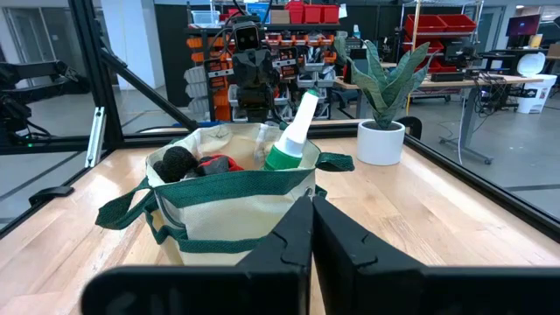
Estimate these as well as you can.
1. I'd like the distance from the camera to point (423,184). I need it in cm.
50.7 cm
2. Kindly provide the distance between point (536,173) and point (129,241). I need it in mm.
3131 mm
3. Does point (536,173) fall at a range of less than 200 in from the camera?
Yes
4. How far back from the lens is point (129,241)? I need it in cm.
37.2 cm
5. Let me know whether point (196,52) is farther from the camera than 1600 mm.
Yes
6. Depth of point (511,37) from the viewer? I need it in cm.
443.6 cm
